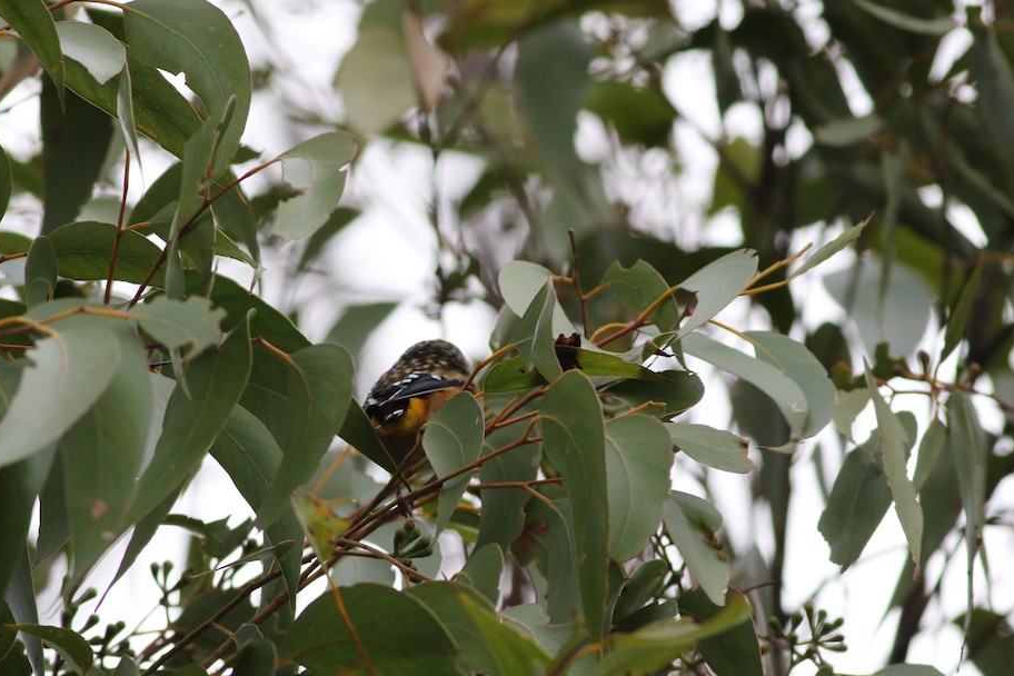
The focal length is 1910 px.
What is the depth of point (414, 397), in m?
1.143
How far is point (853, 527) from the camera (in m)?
0.992
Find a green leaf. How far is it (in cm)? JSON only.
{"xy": [579, 483], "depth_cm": 83.5}
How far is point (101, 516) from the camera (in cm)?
76.0
